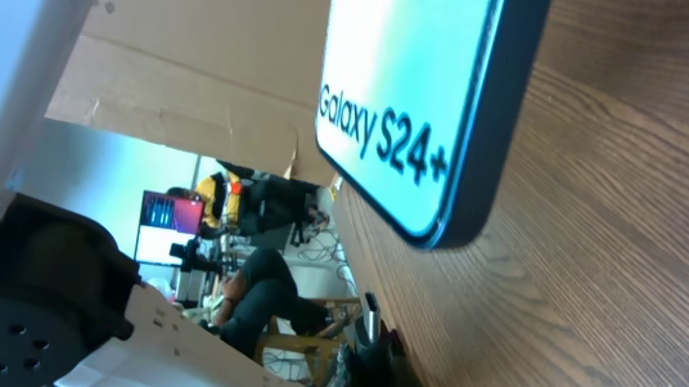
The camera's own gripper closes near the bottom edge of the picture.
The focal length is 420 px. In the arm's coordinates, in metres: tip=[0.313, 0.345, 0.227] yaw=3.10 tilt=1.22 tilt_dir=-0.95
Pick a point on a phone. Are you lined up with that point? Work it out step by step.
Phone: pixel (427, 64)
Where the gripper would land if lowered straight down: right of the image
Gap right in the image ≈ 0.050 m, after correcting for the viewing angle (in raw pixels, the point is left of the landing spot)
Gap up in the image ≈ 0.040 m
Image right, in the arm's axes = (cos(yaw), sin(yaw)) = (cos(3.10), sin(3.10)) = (-0.999, 0.042)
Image up, in the arm's axes = (-sin(yaw), cos(yaw)) = (-0.042, -0.999)
Move = gap right × image right + gap up × image up = 0.050 × (-0.999, 0.042) + 0.040 × (-0.042, -0.999) = (-0.052, -0.038) m
Goal = tip + move = (0.313, 0.345) + (-0.052, -0.038) = (0.261, 0.307) m
Distance to move = √((-0.052)² + (-0.038)²) = 0.064 m
Lined up (within 0.02 m)? 0.064 ≥ 0.02, so no
